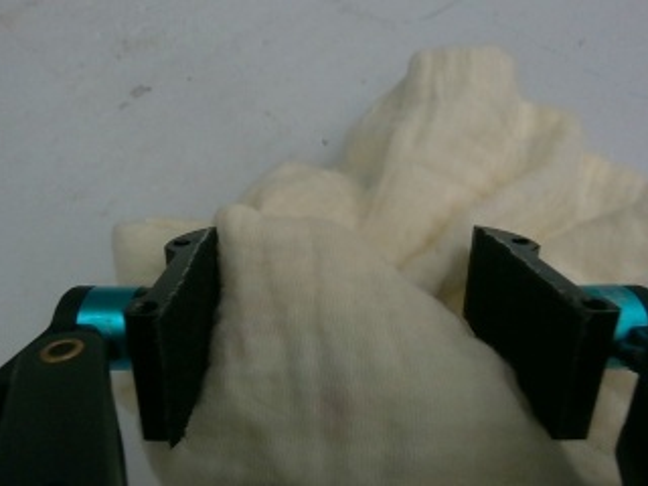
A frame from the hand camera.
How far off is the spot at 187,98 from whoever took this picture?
0.177 meters
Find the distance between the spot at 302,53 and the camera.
0.189 meters
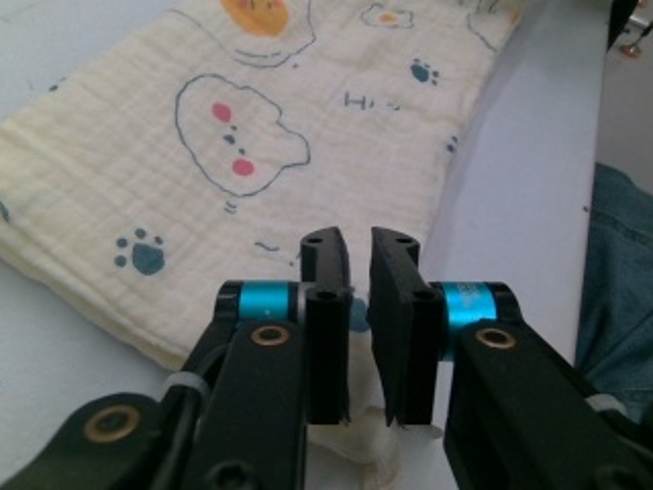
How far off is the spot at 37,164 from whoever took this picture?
0.131 meters
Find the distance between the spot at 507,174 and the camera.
0.202 meters
